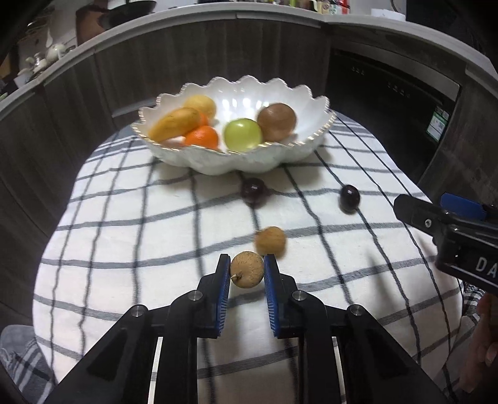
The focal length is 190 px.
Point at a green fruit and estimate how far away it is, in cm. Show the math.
Pixel: (243, 134)
Endpoints: (223, 142), (260, 127)
Apparent size = √((260 − 223)² + (142 − 127)²) = 40 px
Actual size ≈ 4.8 cm
Distance from the camera = focal length × actual size / apparent size = 190 × 4.8 / 40 = 22.8 cm
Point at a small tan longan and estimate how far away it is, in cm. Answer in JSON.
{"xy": [247, 268], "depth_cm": 10.7}
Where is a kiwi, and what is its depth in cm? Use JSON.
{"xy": [276, 121], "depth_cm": 22.5}
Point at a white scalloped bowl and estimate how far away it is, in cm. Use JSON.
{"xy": [296, 145], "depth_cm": 17.0}
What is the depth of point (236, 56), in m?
0.570
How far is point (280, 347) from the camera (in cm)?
10.9
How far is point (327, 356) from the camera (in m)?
0.043
